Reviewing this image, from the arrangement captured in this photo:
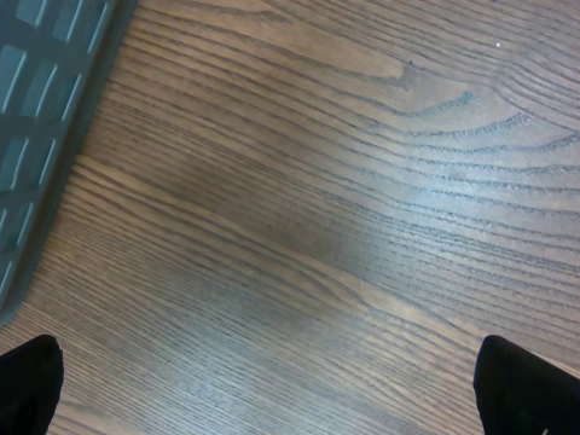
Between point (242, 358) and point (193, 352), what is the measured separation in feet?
0.107

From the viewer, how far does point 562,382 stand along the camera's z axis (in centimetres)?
6.9

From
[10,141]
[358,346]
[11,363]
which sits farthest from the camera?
[358,346]

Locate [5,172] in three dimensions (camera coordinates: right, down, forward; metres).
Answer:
(-0.130, -0.021, 0.170)

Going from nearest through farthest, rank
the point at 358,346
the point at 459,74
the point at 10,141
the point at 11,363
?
the point at 11,363 → the point at 10,141 → the point at 459,74 → the point at 358,346

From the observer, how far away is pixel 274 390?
0.835 feet

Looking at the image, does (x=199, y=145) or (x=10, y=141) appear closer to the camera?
(x=10, y=141)

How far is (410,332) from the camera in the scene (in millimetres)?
245

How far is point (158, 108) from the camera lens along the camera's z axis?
0.781 feet

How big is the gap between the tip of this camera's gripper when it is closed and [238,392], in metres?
0.182

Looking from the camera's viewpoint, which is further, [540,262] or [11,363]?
[540,262]

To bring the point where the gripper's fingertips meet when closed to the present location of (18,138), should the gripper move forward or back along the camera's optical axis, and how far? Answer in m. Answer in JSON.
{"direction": "forward", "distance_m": 0.073}

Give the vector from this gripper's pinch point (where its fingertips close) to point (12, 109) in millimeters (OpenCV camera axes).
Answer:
(-110, -80, 62)

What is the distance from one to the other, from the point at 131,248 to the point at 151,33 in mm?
135

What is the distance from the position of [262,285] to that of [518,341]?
15.7 cm

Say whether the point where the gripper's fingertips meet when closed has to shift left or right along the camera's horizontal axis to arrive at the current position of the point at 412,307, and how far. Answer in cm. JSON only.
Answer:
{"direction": "right", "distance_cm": 8.1}

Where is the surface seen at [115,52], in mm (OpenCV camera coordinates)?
(-107, -101, 232)

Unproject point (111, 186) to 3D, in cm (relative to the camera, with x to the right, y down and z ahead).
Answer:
(-11.5, -2.0, 24.5)

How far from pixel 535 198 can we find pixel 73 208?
0.283 m

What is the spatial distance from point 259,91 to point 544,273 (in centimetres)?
19.8

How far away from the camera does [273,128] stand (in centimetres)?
23.6

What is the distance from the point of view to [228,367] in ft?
0.835

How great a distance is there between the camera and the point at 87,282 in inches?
9.99

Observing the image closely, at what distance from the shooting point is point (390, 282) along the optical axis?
0.242 metres

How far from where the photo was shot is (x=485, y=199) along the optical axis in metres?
0.233

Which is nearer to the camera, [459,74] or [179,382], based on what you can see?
[459,74]

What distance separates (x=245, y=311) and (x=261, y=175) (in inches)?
3.40
